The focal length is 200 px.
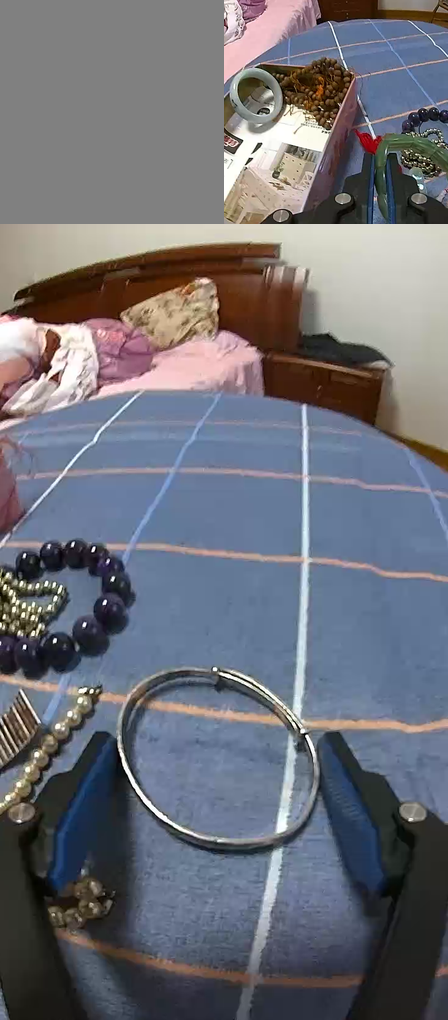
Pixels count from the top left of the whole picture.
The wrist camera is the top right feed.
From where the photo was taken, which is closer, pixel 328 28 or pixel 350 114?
pixel 350 114

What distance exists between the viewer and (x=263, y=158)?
0.675ft

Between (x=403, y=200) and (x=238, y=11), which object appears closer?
(x=403, y=200)

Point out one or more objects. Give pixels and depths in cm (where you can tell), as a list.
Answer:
- pink box (271, 143): 21.9 cm
- pale jade bangle (256, 96)
- green jade segment bracelet (428, 160)

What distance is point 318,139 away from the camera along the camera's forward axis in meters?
0.219

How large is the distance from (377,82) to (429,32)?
204 mm

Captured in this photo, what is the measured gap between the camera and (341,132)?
188 millimetres

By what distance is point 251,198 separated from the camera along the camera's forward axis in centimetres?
17.1

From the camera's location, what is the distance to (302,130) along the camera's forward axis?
230 millimetres

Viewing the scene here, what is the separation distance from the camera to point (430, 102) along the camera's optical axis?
9.50 inches

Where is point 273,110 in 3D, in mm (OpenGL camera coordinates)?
(-79, 2, -244)

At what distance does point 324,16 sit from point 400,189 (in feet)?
5.845

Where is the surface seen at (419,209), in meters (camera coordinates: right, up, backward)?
(0.031, -0.039, -0.068)

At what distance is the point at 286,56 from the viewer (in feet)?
1.126

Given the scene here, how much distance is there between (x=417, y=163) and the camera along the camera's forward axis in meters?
0.177

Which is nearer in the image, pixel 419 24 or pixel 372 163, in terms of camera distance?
pixel 372 163

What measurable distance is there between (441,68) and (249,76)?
28.7 centimetres

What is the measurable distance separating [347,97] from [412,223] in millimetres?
143
